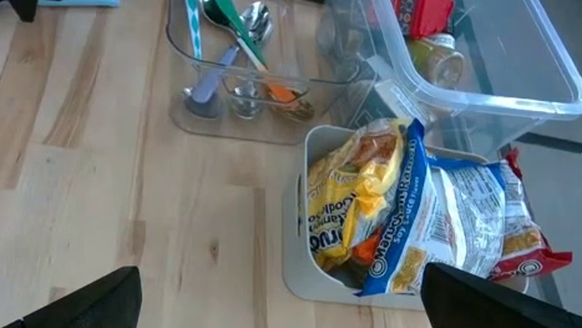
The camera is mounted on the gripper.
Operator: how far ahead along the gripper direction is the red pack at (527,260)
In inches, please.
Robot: about 7.5 inches
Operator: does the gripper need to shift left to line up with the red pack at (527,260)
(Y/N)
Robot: N
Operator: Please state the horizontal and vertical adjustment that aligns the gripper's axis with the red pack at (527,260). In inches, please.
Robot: 8.1 inches to the right, then 3.4 inches down
